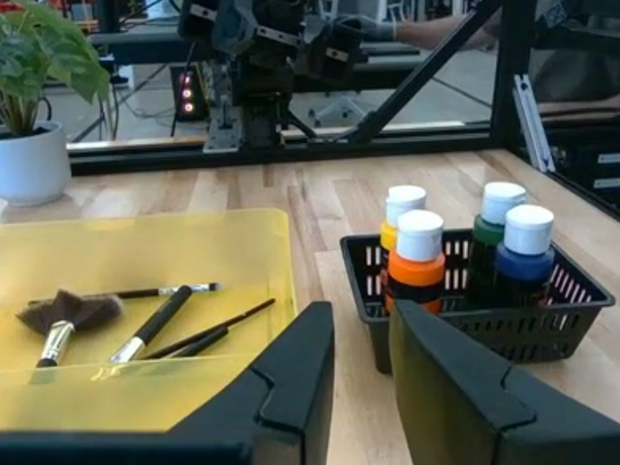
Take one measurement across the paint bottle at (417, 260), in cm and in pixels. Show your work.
True size ~ 3.2 cm
Opposite edges: (391, 258), (444, 262)
Size in pixels = sqrt((444 - 391)**2 + (262 - 258)**2) = 53 px
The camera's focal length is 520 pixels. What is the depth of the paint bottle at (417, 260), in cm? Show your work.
Distance from the camera = focal length * true size / size in pixels = 520 * 3.2 / 53 = 31.4 cm
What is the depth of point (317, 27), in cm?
53.4
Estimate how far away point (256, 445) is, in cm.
3.5
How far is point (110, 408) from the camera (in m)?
0.26
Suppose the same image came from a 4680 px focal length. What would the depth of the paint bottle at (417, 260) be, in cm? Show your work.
Distance from the camera = focal length * true size / size in pixels = 4680 * 3.2 / 53 = 282.6 cm
